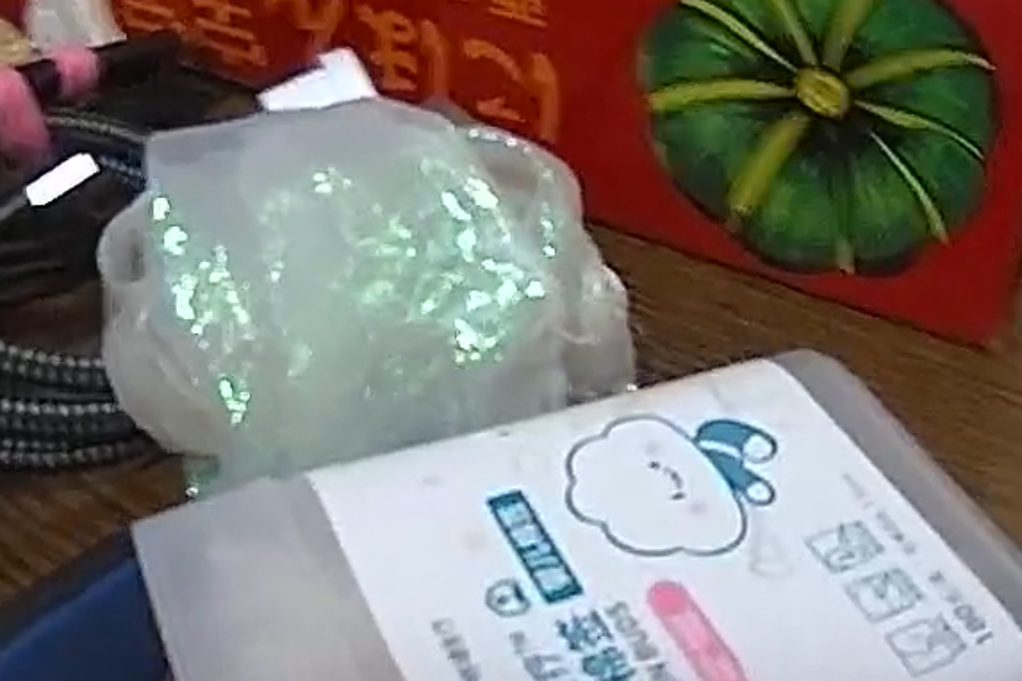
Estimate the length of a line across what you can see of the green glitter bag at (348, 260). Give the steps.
Physical span ≈ 6.3 cm
Edge pixels: (103, 323), (580, 201)
Apparent span = √((580 - 103)² + (323 - 201)²) = 492 px
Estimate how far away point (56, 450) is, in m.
0.179
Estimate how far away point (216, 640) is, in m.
0.101
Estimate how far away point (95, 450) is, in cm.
18.3
